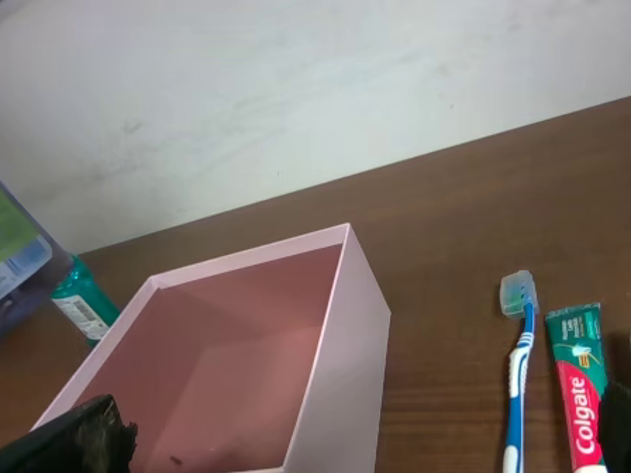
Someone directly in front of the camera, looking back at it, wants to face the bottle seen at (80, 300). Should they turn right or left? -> right
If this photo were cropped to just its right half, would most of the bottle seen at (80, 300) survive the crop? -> no
